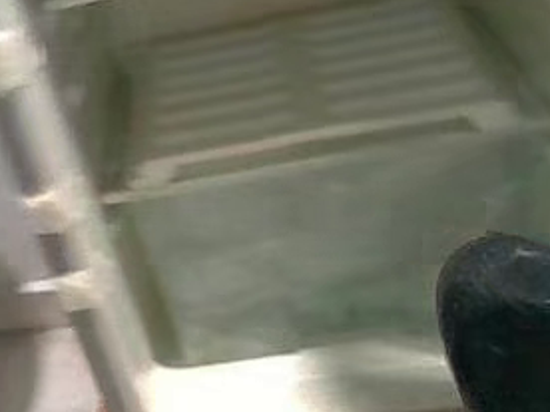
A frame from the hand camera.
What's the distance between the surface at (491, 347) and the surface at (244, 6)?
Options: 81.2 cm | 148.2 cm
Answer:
81.2 cm
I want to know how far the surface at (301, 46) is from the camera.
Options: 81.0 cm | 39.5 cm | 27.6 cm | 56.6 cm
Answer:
81.0 cm
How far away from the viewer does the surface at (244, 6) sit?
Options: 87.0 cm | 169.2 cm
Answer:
87.0 cm
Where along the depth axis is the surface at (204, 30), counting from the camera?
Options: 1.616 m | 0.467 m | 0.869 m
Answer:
0.869 m
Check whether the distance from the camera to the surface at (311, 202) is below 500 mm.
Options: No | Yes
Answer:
No
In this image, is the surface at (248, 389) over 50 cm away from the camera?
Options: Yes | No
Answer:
Yes
